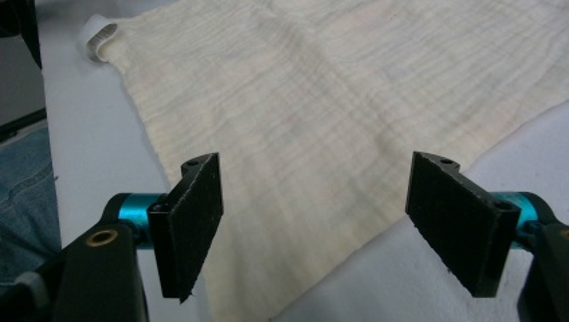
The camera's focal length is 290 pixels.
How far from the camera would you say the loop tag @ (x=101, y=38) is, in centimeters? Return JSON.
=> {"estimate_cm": 24.4}
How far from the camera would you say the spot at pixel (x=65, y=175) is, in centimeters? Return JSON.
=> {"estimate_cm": 17.9}
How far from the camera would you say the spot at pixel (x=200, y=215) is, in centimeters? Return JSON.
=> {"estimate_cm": 8.4}
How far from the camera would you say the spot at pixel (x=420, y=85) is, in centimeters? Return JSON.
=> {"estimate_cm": 17.4}
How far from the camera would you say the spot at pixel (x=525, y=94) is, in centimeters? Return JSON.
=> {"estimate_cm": 15.8}
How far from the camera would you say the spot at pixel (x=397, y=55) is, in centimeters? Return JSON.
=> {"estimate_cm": 19.3}
